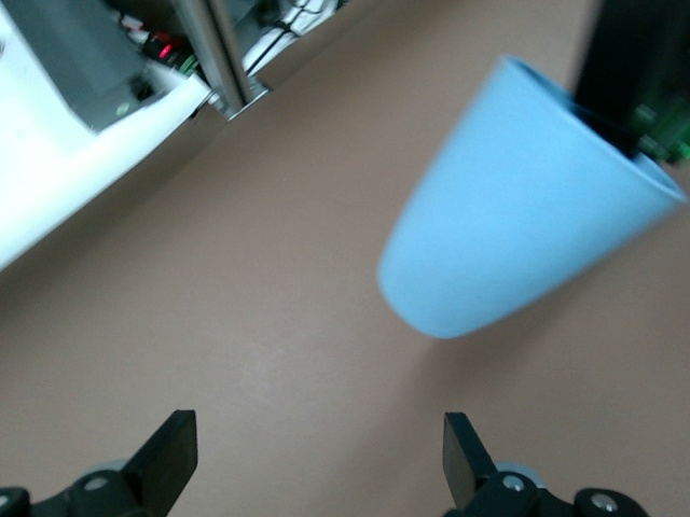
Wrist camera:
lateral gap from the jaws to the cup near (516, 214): 10 cm to the right
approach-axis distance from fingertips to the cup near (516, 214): 7 cm
